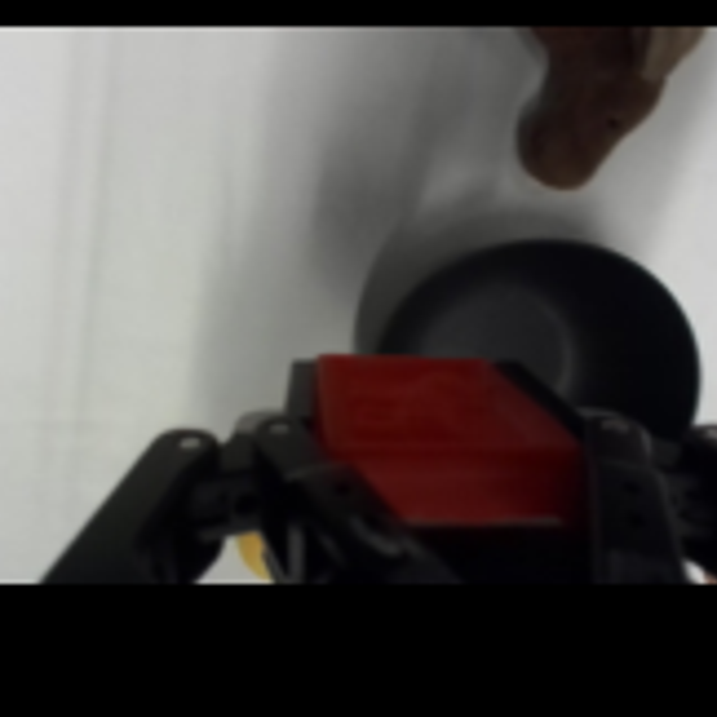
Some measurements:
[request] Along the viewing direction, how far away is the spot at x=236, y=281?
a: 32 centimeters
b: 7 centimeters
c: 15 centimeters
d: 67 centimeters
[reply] a: 32 centimeters
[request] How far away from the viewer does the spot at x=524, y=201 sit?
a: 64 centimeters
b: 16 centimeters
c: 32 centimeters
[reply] c: 32 centimeters
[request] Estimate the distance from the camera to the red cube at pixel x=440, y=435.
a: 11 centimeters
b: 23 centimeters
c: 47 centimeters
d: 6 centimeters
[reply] a: 11 centimeters
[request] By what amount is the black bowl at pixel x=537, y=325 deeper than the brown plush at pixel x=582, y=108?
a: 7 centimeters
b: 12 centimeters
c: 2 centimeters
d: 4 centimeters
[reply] a: 7 centimeters
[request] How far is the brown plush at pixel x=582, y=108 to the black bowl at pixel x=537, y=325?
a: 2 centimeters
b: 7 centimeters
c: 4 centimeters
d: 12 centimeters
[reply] d: 12 centimeters
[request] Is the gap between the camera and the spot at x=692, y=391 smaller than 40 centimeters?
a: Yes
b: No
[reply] a: Yes
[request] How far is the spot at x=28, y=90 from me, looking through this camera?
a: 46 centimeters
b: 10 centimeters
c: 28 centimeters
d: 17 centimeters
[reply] c: 28 centimeters
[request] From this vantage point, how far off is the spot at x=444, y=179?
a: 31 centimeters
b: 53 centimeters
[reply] a: 31 centimeters
